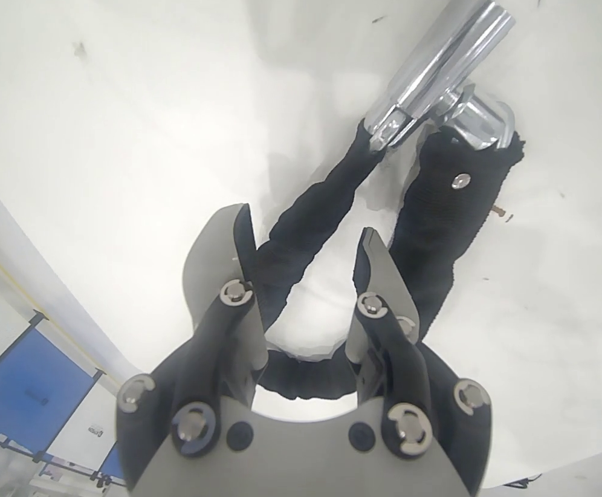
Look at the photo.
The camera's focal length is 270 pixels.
Find the depth of the spot at pixel (575, 204). Answer in millimeters. Roughly is fine. Tell me briefly.
Answer:
Close to 117 millimeters.
Let me know how far beyond the spot at pixel (144, 425) the spot at pixel (20, 355) sits along the viewing direction. Answer in millimeters. Roughly is fine. Tell me briefly.
Answer:
2361 millimeters, approximately.
What's the camera's distance to the spot at pixel (82, 331)? Answer in millimeters. Roughly is fine. Tell me briefly.
Answer:
Roughly 2660 millimeters.
The spot at pixel (441, 89) is how far from the camera? Answer in millimeters. Roughly is fine. Tell me briefly.
Answer:
The camera is 90 millimeters from the spot at pixel (441, 89).
Distance of the spot at pixel (429, 307) from the lens? Answer in millimeters. Roughly is fine. Tell me briefly.
Answer:
Depth: 136 millimeters.
Find the distance between the spot at pixel (395, 168) and the camera. Answer in millimeters. Roughly is fine. Tell me briefly.
Answer:
It's 131 millimeters away.
what's the real distance the spot at pixel (20, 355) to the spot at pixel (395, 168)
Answer in millimeters. Roughly is fine. Tell me briefly.
Answer:
Around 3534 millimeters.
